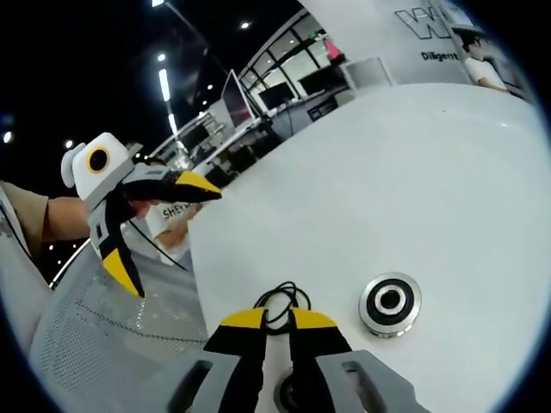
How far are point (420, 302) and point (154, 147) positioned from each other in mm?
5092

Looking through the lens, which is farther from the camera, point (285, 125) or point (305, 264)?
point (285, 125)

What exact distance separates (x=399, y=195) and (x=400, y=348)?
151mm

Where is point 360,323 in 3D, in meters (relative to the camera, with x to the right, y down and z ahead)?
(0.057, 0.073, 0.103)

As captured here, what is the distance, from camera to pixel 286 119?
1.998 metres

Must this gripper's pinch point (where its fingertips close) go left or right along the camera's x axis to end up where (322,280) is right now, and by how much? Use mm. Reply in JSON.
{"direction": "right", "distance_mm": 34}

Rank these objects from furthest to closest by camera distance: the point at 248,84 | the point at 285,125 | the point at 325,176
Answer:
the point at 248,84 > the point at 285,125 > the point at 325,176

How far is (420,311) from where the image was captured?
3.20 inches

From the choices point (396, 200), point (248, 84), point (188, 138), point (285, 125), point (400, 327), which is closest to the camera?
point (400, 327)

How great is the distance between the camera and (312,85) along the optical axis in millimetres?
2564

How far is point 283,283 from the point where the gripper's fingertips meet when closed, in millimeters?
40

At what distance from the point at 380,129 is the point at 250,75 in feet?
15.237

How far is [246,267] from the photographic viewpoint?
213mm

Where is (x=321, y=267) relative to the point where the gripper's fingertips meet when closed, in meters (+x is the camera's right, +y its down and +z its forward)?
(0.036, -0.017, 0.034)

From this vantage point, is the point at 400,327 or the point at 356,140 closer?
the point at 400,327

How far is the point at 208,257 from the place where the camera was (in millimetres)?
279

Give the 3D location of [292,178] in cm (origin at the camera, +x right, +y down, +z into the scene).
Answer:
(2.7, -7.4, 33.3)

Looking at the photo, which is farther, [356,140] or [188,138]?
[188,138]

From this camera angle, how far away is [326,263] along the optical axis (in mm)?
159

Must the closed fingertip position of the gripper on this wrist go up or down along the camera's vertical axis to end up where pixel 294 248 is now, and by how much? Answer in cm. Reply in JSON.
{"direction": "up", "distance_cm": 2.9}

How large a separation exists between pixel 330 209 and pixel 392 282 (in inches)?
5.08

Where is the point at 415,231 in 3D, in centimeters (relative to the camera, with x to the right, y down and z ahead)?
(12.1, 1.1, 12.7)

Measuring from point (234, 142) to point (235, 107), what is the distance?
0.768 feet

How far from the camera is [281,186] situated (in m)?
0.330

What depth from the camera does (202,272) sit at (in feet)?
0.841

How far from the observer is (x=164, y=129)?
3428 millimetres

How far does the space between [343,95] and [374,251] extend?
2.146m
